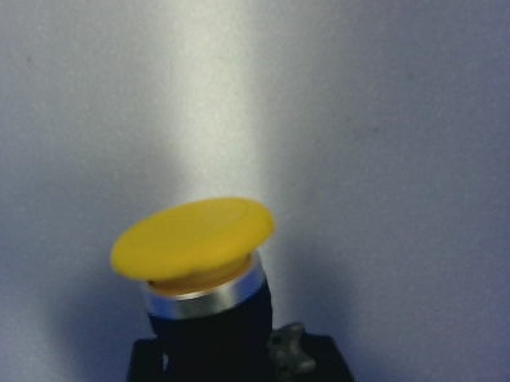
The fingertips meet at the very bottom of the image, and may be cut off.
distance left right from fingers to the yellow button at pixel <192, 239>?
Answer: Left 11 mm.
